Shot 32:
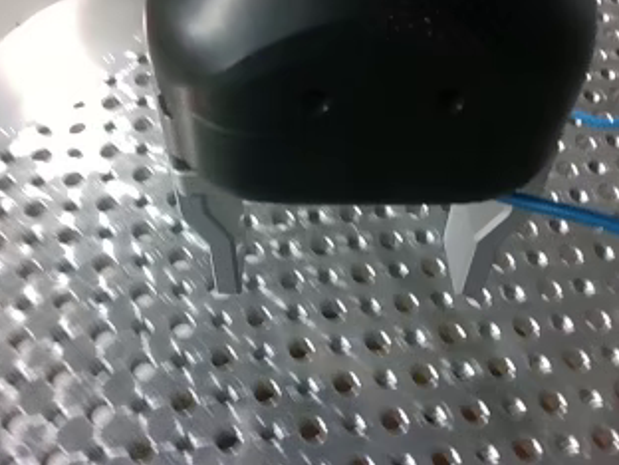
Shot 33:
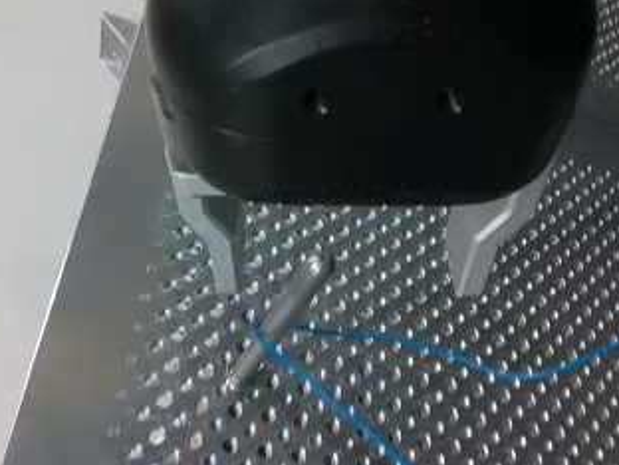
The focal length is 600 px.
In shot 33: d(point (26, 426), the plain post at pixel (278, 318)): 6.0 inches
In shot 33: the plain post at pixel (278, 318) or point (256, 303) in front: the plain post at pixel (278, 318)
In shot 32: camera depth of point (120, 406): 8.1 inches
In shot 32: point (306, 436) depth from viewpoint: 8.0 inches
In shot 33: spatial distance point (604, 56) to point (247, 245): 18.5 inches
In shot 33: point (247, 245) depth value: 15.8 inches
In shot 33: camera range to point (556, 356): 17.1 inches
